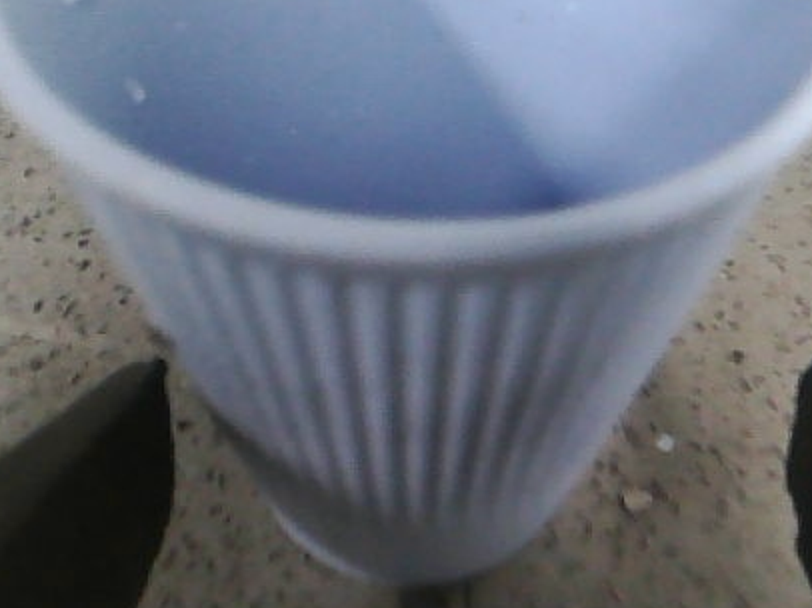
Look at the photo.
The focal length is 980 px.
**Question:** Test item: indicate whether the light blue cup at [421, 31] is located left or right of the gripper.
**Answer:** Looks like left.

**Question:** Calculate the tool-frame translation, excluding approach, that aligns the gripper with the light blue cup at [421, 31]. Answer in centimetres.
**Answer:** You'd move 1.1 cm to the left and 3.8 cm up.

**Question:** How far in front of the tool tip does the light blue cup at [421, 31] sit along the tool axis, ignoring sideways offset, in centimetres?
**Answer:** Roughly 4.6 cm ahead of the tips.

